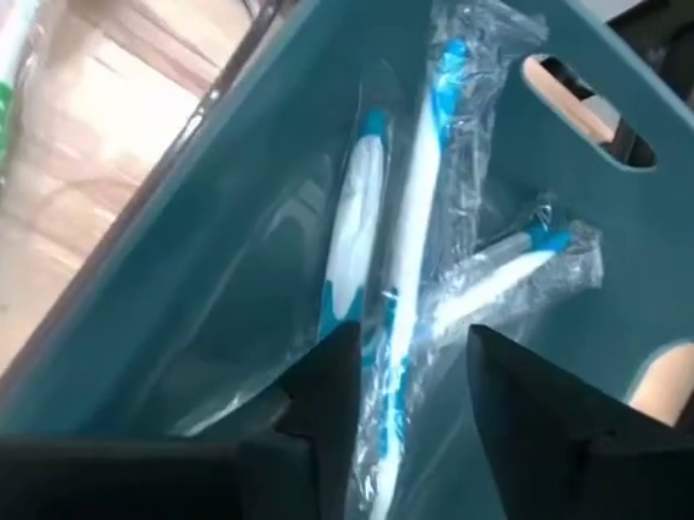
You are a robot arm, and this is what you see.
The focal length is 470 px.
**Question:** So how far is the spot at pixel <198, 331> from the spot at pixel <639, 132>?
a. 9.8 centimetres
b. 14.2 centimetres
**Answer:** b.

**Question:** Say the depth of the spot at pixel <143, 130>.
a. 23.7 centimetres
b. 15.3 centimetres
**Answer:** b.

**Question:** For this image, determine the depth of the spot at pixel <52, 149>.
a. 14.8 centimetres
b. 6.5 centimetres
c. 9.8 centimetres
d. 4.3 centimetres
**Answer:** a.

